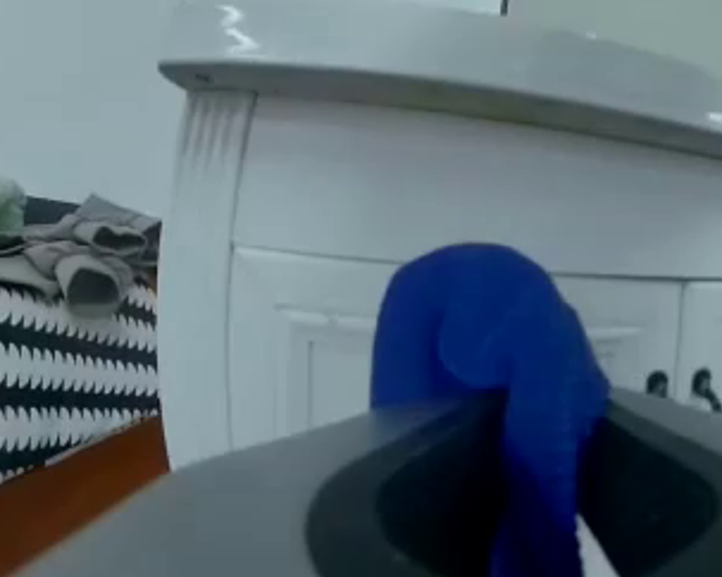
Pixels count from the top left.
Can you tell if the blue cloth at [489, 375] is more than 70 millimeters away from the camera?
yep

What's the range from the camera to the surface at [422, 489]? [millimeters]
around 78 millimeters

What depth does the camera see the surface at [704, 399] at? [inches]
around 6.9 inches

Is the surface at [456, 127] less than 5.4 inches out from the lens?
nope

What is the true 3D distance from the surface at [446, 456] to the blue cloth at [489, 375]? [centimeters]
around 2.8 centimeters

